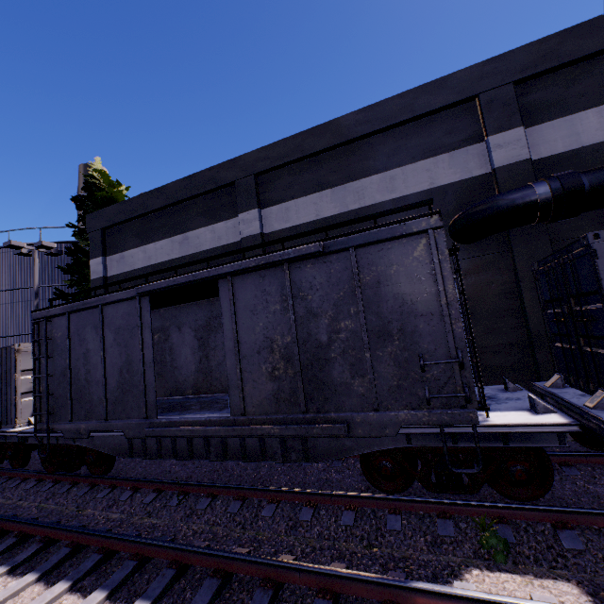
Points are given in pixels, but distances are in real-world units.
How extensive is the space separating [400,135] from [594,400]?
9345 millimetres

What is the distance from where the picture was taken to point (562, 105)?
28.8 ft

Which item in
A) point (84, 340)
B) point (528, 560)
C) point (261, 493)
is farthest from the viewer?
point (84, 340)

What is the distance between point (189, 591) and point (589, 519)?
18.5 feet

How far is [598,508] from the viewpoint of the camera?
461 centimetres

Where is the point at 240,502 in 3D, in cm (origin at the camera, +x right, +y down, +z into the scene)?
(-125, 404, 609)

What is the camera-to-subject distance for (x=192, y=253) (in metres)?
13.4

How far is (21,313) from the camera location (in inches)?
790

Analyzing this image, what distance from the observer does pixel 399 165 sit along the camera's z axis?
10.4 meters

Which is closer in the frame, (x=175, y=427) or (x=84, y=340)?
(x=175, y=427)

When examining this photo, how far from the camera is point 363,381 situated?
5.30 meters

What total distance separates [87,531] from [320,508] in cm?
409

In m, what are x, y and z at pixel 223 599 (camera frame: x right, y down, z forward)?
(-1.01, 3.80, 3.85)

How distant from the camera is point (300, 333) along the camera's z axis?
228 inches

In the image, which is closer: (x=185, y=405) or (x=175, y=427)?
(x=175, y=427)

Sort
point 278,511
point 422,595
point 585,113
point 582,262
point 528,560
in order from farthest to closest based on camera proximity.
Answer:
point 585,113, point 278,511, point 582,262, point 528,560, point 422,595

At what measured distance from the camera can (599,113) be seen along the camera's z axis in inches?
333

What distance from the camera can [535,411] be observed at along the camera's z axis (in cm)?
480

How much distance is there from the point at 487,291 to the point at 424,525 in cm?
690

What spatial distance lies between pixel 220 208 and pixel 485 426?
39.7 feet

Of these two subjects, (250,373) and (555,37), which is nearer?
(250,373)

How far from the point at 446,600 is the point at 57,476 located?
1033cm

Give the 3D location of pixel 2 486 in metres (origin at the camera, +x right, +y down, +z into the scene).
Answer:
(-8.83, 5.44, 8.90)
